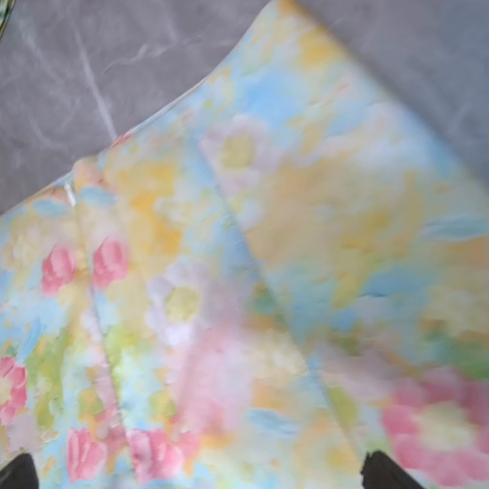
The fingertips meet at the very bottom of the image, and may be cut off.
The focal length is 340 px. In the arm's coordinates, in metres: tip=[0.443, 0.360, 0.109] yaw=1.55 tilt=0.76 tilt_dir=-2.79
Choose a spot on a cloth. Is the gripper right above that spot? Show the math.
Cloth: at (269, 298)
Where the gripper would land: (258, 421)
Gap right in the picture ≈ 0.008 m
Gap up in the picture ≈ 0.063 m
Picture right, in the arm's axes = (cos(yaw), sin(yaw)) = (cos(1.55), sin(1.55)) = (0.021, 1.000)
Picture up, in the arm's axes = (-sin(yaw), cos(yaw)) = (-1.000, 0.021)
Move = gap right × picture right + gap up × picture up = 0.008 × (0.021, 1.000) + 0.063 × (-1.000, 0.021) = (-0.063, 0.009) m
Target = tip + move = (0.443, 0.360) + (-0.063, 0.009) = (0.380, 0.369) m
Length of the move = √((-0.063)² + 0.009²) = 0.064 m
Lined up (within 0.02 m)? 0.064 ≥ 0.02, so no
